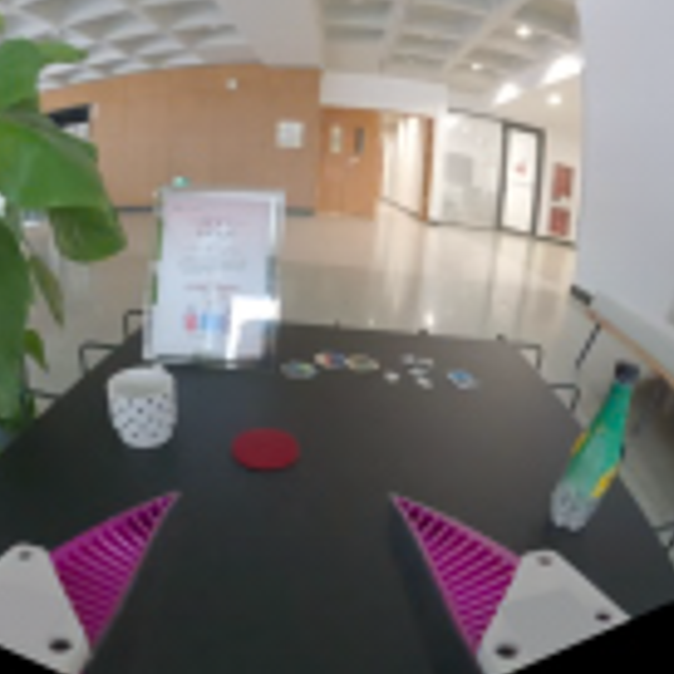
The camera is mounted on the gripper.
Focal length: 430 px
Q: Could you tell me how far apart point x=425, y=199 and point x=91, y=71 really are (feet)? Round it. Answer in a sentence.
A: Point x=425, y=199 and point x=91, y=71 are 22 feet apart.
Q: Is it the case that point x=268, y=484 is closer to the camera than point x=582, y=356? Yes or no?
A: Yes
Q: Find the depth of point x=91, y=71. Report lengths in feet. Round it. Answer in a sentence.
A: Looking through the camera, point x=91, y=71 is about 20 feet away.
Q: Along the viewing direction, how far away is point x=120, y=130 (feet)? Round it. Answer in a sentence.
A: The distance from the camera to point x=120, y=130 is 22 feet.
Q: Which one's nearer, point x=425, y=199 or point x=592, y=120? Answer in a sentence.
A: When point x=425, y=199 and point x=592, y=120 are compared by distance to the camera, the closer is point x=592, y=120.
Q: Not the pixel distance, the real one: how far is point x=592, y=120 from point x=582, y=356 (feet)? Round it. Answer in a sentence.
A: The straight-line distance between point x=592, y=120 and point x=582, y=356 is 8 feet.
